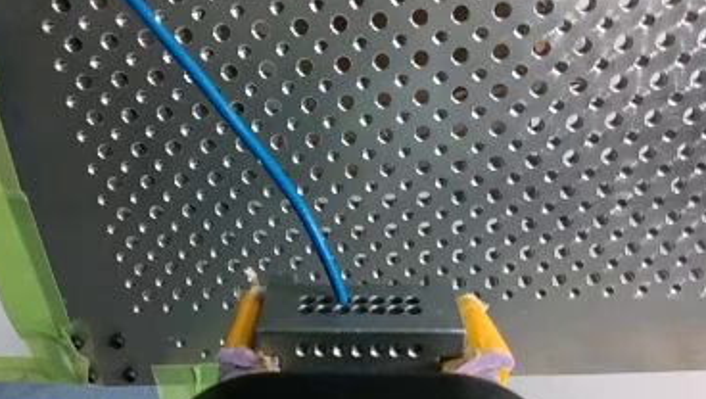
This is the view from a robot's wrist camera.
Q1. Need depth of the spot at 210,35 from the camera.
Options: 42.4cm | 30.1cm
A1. 30.1cm

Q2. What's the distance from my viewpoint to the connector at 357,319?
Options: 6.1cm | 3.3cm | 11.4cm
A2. 11.4cm

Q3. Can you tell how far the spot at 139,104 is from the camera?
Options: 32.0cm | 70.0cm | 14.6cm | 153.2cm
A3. 32.0cm

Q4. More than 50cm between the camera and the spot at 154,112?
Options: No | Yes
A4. No

